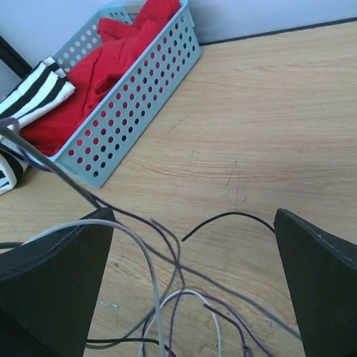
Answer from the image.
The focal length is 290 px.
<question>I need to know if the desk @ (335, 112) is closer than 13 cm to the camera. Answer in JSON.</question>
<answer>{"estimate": false}</answer>
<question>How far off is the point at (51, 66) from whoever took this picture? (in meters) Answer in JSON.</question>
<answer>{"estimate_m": 0.469}</answer>
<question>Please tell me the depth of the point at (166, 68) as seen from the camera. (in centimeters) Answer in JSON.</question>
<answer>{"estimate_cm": 40.7}</answer>
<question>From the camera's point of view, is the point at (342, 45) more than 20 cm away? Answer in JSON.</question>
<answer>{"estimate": true}</answer>
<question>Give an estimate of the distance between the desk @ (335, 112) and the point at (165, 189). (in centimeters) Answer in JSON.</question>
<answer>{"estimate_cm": 20.5}</answer>
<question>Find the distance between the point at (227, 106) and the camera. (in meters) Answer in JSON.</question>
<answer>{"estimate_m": 0.372}</answer>
